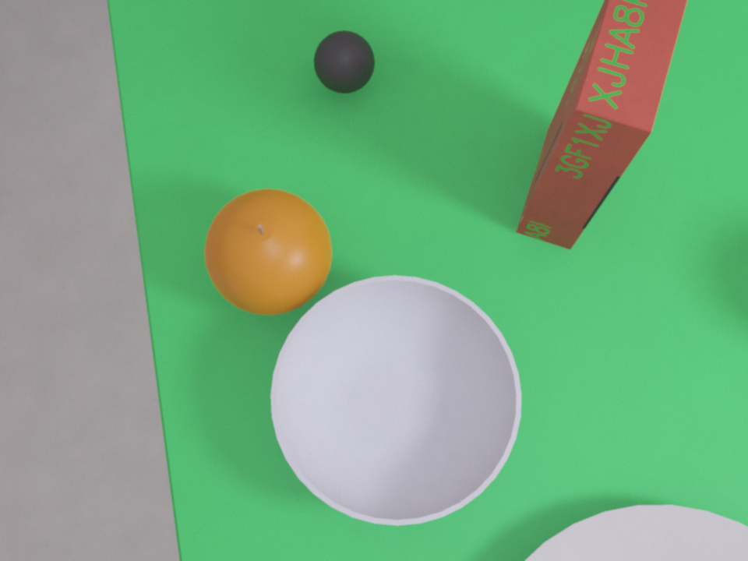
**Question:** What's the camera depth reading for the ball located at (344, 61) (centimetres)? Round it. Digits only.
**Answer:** 59

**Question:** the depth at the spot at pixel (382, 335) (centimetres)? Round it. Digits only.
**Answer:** 57

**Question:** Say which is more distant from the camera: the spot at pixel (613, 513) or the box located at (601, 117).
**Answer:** spot at pixel (613, 513)

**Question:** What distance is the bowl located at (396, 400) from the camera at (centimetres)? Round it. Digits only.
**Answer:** 56

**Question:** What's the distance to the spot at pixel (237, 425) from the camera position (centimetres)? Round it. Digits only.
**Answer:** 56

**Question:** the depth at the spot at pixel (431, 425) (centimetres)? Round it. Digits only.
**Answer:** 56

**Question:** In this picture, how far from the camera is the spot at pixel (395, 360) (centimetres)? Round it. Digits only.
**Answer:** 57

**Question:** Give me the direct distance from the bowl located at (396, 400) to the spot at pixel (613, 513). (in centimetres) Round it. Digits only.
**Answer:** 15

